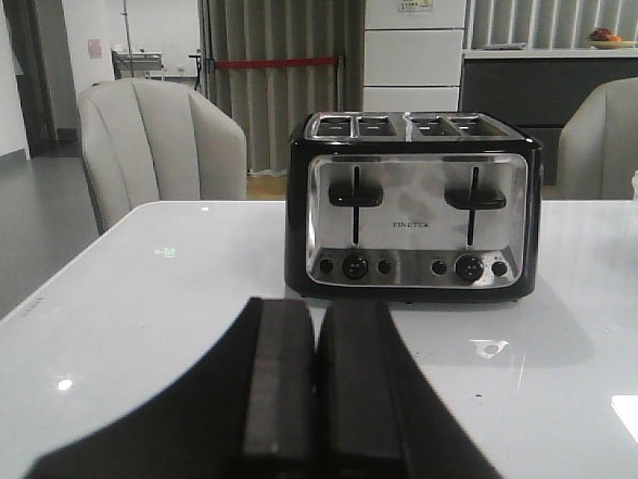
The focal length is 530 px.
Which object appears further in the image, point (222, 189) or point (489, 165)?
point (222, 189)

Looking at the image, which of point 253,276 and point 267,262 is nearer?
point 253,276

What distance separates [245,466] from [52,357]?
1.579ft

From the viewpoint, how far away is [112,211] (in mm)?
1471

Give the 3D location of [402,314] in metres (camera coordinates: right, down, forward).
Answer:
(0.086, 0.077, 0.554)

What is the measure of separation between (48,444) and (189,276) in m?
0.284

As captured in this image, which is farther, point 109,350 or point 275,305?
point 109,350

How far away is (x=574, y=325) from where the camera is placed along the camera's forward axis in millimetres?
532

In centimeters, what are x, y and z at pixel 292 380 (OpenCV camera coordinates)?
(-0.4, 2.3, 8.8)

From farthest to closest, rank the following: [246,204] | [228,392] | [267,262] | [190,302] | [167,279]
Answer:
[246,204], [267,262], [167,279], [190,302], [228,392]

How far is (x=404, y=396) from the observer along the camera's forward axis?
3.33 inches

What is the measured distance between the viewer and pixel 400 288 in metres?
0.547

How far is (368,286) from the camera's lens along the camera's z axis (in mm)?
548

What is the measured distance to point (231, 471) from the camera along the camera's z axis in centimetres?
6.7

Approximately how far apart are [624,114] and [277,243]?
1372mm

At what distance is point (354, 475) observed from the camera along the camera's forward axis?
7.1 cm

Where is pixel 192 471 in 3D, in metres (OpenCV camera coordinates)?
(-0.014, 0.026, 0.062)

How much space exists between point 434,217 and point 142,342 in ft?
1.007

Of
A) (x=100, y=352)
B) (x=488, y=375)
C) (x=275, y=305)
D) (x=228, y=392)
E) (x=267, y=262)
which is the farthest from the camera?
(x=267, y=262)

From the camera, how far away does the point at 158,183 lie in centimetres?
163.9

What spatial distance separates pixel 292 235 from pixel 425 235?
136 millimetres

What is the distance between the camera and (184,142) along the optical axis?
1.635m

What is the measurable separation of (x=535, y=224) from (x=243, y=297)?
31.7 centimetres
